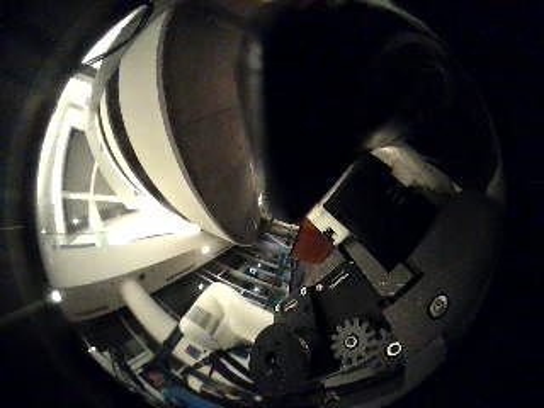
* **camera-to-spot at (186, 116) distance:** 1.08 m
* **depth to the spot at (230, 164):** 2.26 m
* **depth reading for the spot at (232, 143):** 2.07 m
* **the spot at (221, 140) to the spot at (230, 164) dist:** 0.52 m
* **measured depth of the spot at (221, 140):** 1.80 m
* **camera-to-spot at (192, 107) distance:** 1.10 m
